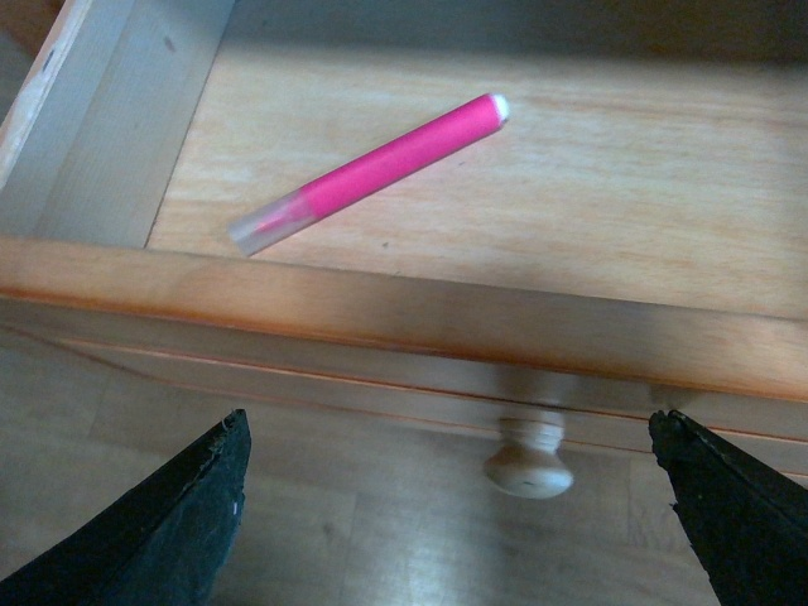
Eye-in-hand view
**Based on the wrist camera, what up or down move of the end effector aligns it with the pink marker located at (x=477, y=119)? No need to be exact.**
Up by 3 cm

**Tell me which way, left or right, the TCP should go for the pink marker.**
Right

**How far ahead of your fingertips is the pink marker, counting only the way the gripper faces? No need to be exact.**
15 cm

